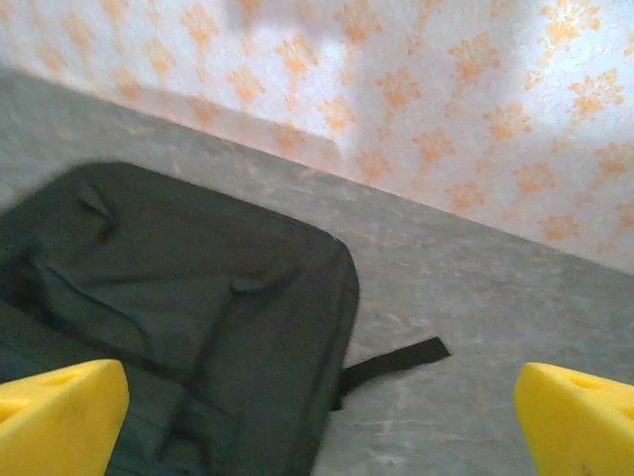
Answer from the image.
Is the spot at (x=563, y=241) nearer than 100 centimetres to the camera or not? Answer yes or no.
Yes
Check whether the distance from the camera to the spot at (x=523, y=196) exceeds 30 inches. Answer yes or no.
No
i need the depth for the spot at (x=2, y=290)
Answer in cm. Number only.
28
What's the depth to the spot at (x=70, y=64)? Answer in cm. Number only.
64
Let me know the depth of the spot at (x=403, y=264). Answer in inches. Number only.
20
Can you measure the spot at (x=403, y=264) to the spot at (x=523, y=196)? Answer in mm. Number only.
205
